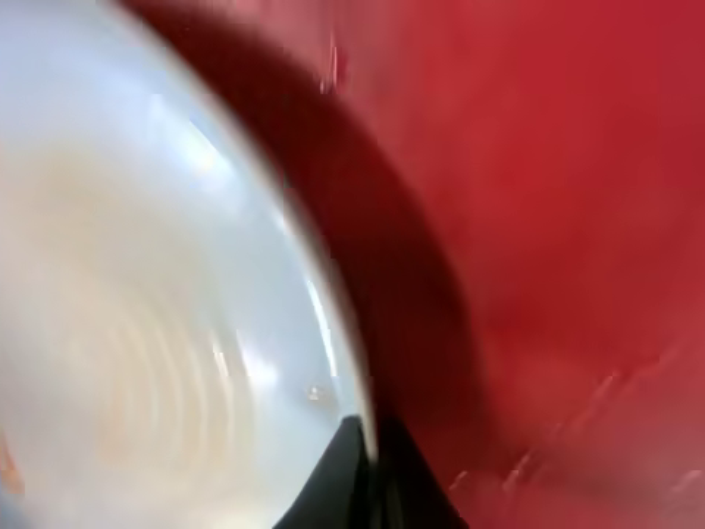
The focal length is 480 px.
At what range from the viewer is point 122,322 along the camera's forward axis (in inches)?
4.48

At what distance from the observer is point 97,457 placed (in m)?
0.13

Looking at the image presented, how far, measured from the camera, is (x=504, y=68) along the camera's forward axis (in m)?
0.07

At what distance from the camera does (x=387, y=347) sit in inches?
3.73

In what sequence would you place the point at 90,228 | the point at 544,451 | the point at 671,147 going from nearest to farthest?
the point at 671,147 < the point at 544,451 < the point at 90,228

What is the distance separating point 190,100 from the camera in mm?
93

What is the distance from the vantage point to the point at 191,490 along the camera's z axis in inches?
4.74

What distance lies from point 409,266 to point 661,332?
0.04 m

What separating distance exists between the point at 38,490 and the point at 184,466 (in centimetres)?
5.8

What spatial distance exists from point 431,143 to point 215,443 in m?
0.08

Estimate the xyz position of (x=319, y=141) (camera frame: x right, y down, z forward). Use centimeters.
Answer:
(-0.6, -2.2, 8.8)

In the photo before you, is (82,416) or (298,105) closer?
(298,105)

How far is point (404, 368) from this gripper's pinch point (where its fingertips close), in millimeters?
15

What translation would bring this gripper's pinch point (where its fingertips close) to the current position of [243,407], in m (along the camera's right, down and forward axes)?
(-0.028, -0.002, 0.013)

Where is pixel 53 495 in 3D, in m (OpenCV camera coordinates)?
(-0.086, 0.067, 0.141)

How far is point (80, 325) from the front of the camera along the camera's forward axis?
0.12 m

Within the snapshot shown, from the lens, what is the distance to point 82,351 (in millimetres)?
121

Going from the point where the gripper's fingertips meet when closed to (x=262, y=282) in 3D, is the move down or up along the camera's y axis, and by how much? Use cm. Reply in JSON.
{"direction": "up", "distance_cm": 3.1}

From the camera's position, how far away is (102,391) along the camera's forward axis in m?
0.12

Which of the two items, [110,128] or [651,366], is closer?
[651,366]

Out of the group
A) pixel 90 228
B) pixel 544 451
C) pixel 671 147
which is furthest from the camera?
pixel 90 228

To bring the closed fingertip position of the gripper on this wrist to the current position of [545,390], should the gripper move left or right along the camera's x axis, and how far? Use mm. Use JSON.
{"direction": "right", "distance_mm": 31}

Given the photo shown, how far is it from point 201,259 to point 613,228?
0.256 ft

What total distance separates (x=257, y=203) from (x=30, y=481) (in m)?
0.12

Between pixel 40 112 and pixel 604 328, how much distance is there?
0.12 metres

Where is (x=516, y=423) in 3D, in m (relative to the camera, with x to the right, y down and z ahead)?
(0.031, 0.030, 0.089)

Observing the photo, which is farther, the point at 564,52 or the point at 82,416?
the point at 82,416
